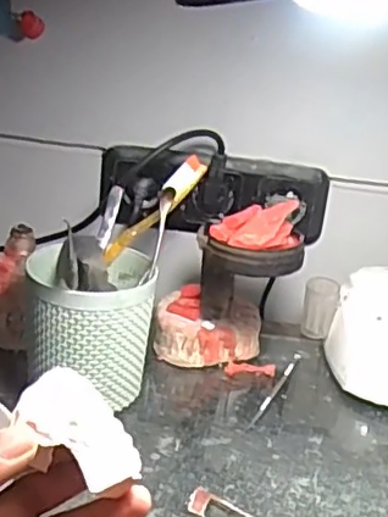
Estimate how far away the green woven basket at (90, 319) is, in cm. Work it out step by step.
Opposite edges: (122, 253), (121, 411)
Actual size ≈ 12.3 cm
Apparent size = √((122 − 121)² + (411 − 253)²) = 158 px
Focal length ≈ 730 px
Depth = focal length × actual size / apparent size = 730 × 12.3 / 158 = 56.8 cm
